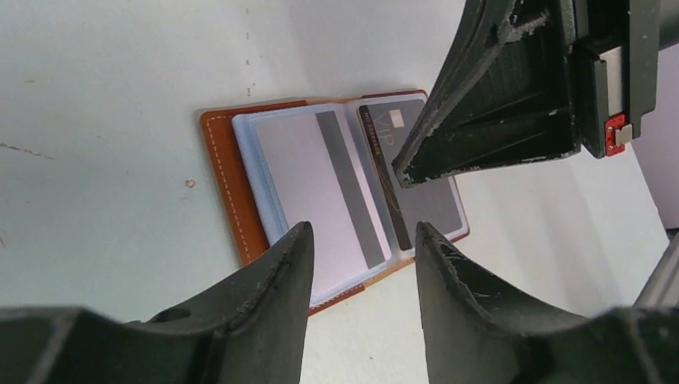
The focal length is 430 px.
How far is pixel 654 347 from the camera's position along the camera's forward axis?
0.03 m

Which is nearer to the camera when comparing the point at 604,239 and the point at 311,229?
the point at 311,229

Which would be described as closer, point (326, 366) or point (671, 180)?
point (326, 366)

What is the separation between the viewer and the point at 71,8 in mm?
179

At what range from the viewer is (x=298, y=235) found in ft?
0.42

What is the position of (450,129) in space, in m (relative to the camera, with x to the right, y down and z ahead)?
(0.048, -0.027, 0.183)

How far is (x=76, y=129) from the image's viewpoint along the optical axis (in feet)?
0.56

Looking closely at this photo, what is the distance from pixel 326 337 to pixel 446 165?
4.01 inches

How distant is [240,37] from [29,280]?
0.461 ft

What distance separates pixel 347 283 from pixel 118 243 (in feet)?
0.34

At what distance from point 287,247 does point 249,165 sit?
0.297 ft

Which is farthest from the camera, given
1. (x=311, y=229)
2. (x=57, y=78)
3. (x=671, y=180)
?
(x=671, y=180)

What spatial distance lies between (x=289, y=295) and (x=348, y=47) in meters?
0.20

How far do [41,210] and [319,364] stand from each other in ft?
0.43

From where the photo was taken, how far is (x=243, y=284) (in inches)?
3.62

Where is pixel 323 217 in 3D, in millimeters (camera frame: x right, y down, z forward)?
(-7, 13, 214)

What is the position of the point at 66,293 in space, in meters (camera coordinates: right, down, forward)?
(-0.096, 0.036, 0.158)

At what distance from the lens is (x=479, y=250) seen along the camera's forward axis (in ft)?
0.96

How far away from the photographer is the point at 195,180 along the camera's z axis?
0.632ft

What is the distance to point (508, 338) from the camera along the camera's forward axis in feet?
0.16

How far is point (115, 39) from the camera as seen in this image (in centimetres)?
18.6

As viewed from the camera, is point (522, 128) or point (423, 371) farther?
point (423, 371)

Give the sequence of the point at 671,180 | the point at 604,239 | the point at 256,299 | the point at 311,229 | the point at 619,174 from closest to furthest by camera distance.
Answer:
the point at 256,299 → the point at 311,229 → the point at 604,239 → the point at 619,174 → the point at 671,180
